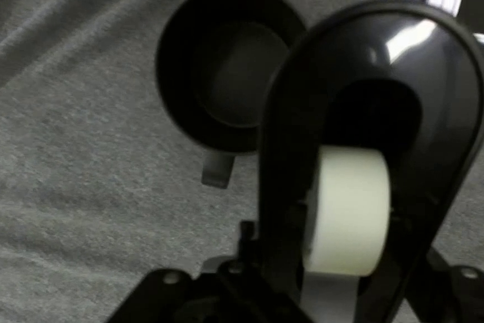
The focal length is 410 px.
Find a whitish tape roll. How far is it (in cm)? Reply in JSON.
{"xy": [348, 199], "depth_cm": 13.4}
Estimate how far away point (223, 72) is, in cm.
28.4
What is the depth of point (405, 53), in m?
0.117
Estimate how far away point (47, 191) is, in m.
0.333
